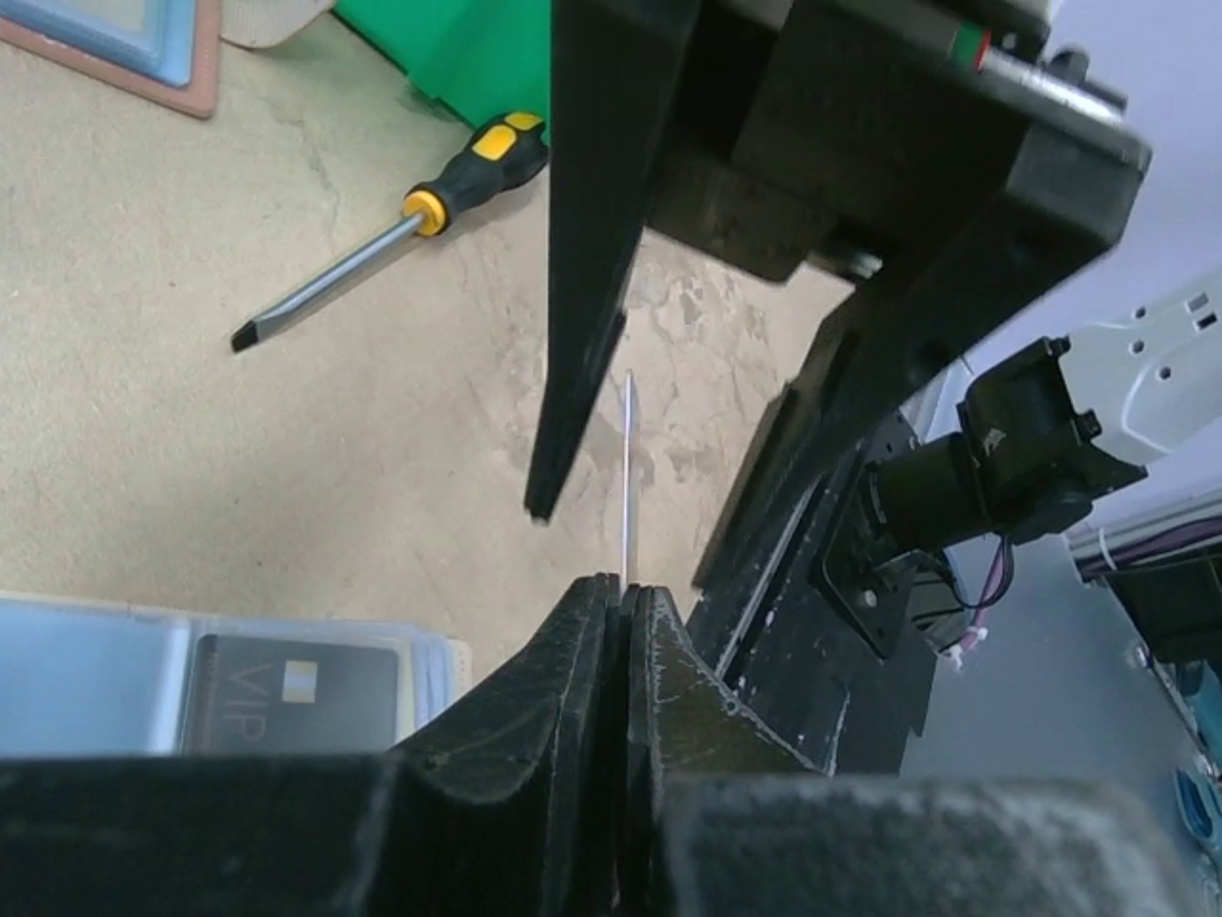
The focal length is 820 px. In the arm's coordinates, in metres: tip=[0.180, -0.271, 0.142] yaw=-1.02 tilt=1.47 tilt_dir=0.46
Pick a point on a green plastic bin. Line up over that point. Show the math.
Green plastic bin: at (466, 46)
Going straight down, the gripper lands at: (339, 737)
Error right in the picture ≈ -0.022 m (as if seen from straight overhead; perspective puts the point's pixel right of the landing spot)
Error up in the picture ≈ 0.273 m
Picture right, in the arm's axes = (cos(yaw), sin(yaw)) = (cos(-1.02), sin(-1.02)) = (0.523, -0.852)
Picture up, in the arm's axes = (-sin(yaw), cos(yaw)) = (0.852, 0.523)
Move = error right * picture right + error up * picture up = -0.022 * (0.523, -0.852) + 0.273 * (0.852, 0.523) = (0.221, 0.162) m
New position = tip + move = (0.180, -0.271) + (0.221, 0.162) = (0.401, -0.109) m
Length of the move = sqrt(0.221^2 + 0.162^2) = 0.274 m
Lined up already (within 0.02 m)? 0.274 >= 0.02, so no
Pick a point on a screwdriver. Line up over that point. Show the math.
Screwdriver: at (501, 161)
Going straight down, the gripper lands at: (339, 737)
Error right in the picture ≈ 0.009 m
Error up in the picture ≈ 0.238 m
Picture right, in the arm's axes = (cos(yaw), sin(yaw)) = (cos(-1.02), sin(-1.02)) = (0.523, -0.852)
Picture up, in the arm's axes = (-sin(yaw), cos(yaw)) = (0.852, 0.523)
Move = error right * picture right + error up * picture up = 0.009 * (0.523, -0.852) + 0.238 * (0.852, 0.523) = (0.207, 0.117) m
New position = tip + move = (0.180, -0.271) + (0.207, 0.117) = (0.387, -0.154) m
Length of the move = sqrt(0.207^2 + 0.117^2) = 0.238 m
Lined up already (within 0.02 m)? 0.238 >= 0.02, so no
